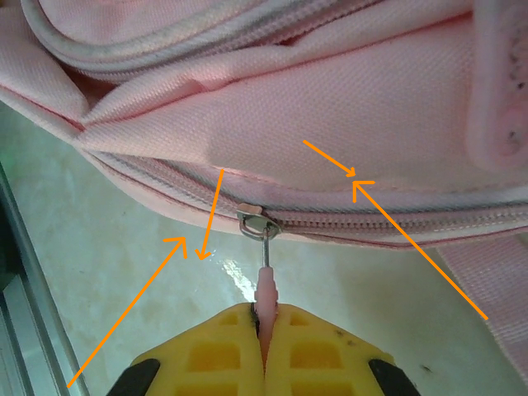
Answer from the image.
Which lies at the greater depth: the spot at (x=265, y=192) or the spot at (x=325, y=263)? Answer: For the spot at (x=265, y=192) versus the spot at (x=325, y=263), the deeper object is the spot at (x=325, y=263).
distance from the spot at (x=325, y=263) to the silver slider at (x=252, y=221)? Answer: Measured in 3D, the distance from the spot at (x=325, y=263) to the silver slider at (x=252, y=221) is 65 millimetres.
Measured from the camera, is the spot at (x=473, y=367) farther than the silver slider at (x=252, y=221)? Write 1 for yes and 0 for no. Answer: 1
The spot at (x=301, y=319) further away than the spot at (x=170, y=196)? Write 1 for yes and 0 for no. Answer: 0
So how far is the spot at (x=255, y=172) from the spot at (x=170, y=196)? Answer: The Euclidean distance from the spot at (x=255, y=172) to the spot at (x=170, y=196) measures 34 millimetres.
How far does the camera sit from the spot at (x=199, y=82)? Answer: The range from the camera to the spot at (x=199, y=82) is 83 millimetres.
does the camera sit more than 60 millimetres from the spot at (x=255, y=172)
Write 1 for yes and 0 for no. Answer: 1
